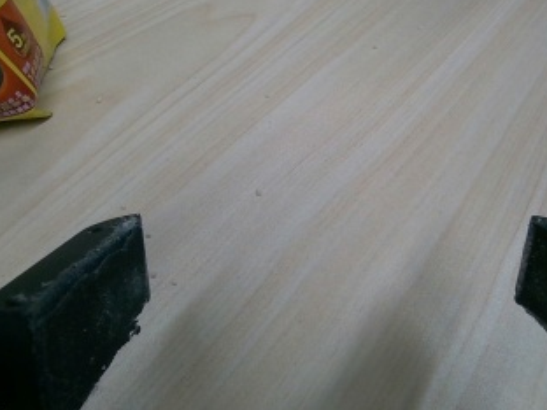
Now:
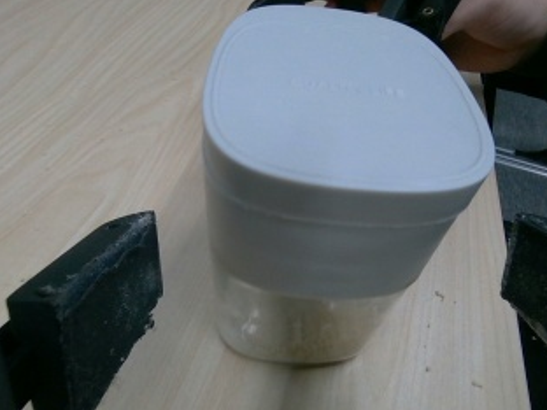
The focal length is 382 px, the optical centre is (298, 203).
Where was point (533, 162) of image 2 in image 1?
out of view
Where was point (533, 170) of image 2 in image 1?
out of view
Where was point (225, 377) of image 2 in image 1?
[477, 75]
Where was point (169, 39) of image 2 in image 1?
out of view
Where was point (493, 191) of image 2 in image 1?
out of view
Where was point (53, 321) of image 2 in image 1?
on the gripper
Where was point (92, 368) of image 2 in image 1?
on the gripper
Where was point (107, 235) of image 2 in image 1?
on the gripper
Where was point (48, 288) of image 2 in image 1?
on the gripper
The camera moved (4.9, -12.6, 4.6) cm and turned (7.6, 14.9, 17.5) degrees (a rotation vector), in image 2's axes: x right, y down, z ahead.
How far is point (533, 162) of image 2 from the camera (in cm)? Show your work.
Match in image 1: out of view, so can't triangulate
Depth ≈ 136.7 cm
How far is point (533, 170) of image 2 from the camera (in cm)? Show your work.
Match in image 1: out of view, so can't triangulate
Depth ≈ 134.3 cm
